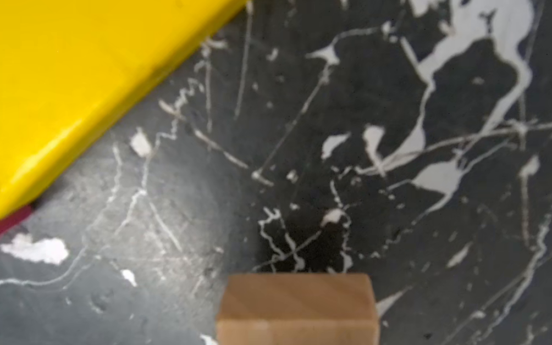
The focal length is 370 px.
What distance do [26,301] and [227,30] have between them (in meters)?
0.078

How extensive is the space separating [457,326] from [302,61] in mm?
71

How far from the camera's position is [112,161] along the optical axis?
81 millimetres

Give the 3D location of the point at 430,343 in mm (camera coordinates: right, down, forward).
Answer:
(40, 42, 90)

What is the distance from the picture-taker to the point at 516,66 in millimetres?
69

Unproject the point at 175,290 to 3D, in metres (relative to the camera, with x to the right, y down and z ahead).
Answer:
(-0.024, 0.027, 0.090)

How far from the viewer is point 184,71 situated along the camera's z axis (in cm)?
7.4

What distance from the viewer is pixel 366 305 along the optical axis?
0.214ft

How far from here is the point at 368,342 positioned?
0.064 meters

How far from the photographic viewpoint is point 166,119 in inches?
3.04

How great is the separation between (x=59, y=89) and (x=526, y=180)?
8.9cm

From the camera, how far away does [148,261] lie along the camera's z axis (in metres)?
0.088

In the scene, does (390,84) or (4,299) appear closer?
(390,84)

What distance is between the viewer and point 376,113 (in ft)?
0.242

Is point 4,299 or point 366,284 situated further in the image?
point 4,299

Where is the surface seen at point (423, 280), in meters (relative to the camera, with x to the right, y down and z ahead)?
(0.036, 0.025, 0.085)

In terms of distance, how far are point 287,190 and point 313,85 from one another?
0.069ft

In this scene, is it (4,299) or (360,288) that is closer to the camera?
(360,288)

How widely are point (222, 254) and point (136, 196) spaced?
0.073ft

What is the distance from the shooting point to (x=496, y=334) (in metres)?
0.088

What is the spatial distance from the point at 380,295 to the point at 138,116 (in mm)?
66
